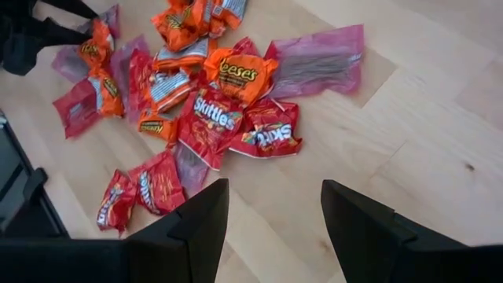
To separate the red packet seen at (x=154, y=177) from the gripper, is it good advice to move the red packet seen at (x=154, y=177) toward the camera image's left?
yes
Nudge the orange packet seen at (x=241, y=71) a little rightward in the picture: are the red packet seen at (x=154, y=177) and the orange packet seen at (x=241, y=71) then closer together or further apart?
further apart
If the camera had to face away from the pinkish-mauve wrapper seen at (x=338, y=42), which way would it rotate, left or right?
left
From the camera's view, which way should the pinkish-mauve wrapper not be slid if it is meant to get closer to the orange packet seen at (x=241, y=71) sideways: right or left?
right
